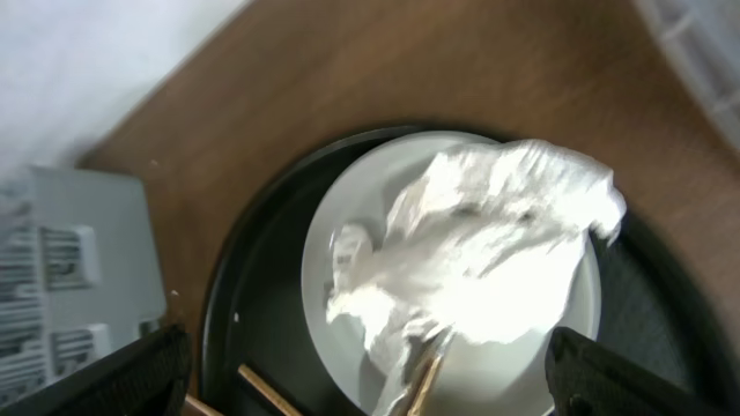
Operator: To push the plate near <491, 383> aside, should the gripper travel along the right or left part of the frame?
Robot: right
Operator: Mirror this picture across its horizontal midline: is the plate near <491, 383> now left or right of centre?
Robot: right
